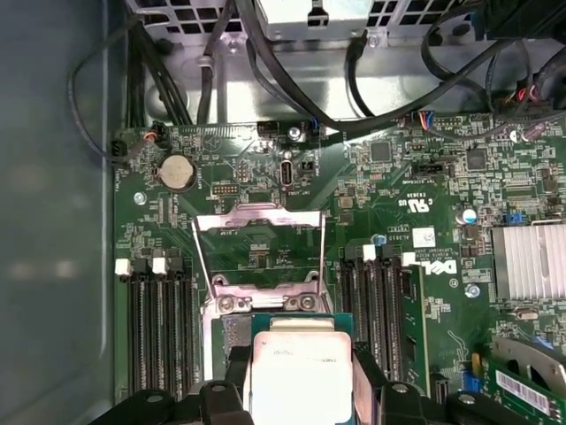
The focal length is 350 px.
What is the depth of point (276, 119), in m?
0.229
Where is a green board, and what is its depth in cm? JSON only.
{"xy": [400, 185], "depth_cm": 21.1}
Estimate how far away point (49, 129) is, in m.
0.159
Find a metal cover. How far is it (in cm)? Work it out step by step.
Pixel: (529, 254)
Opposite edges: (529, 227), (532, 299)
Size in the image = sqrt((532 - 529)^2 + (299 - 227)^2) = 72 px
Actual size: about 4.1 cm
Distance from the camera = focal length * actual size / size in the image = 350 * 4.1 / 72 = 19.9 cm
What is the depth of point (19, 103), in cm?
14.1
